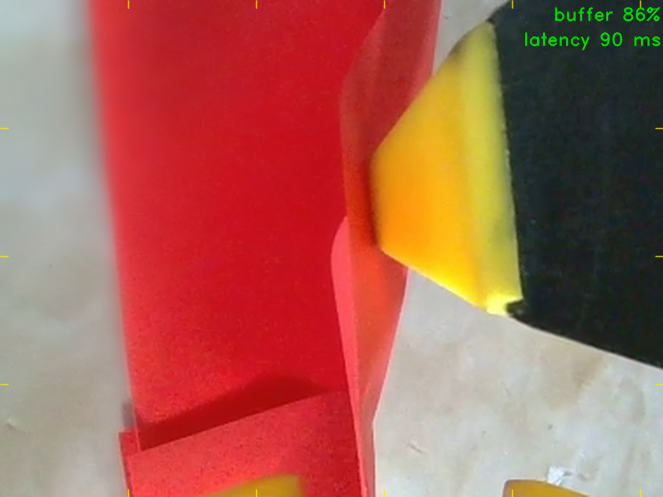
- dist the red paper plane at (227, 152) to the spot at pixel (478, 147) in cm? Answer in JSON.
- {"value_cm": 6.0}
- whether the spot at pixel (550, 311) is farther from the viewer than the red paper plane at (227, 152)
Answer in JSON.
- {"value": false}
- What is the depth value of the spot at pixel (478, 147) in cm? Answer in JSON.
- {"value_cm": 8.0}
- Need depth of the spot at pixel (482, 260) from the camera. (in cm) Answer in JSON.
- {"value_cm": 8.1}
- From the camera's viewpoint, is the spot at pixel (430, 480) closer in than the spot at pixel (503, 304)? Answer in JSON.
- {"value": false}
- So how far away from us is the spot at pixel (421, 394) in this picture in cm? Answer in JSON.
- {"value_cm": 15.4}
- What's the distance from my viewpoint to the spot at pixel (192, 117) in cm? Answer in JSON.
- {"value_cm": 12.4}
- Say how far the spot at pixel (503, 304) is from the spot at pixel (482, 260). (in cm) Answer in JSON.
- {"value_cm": 0.6}
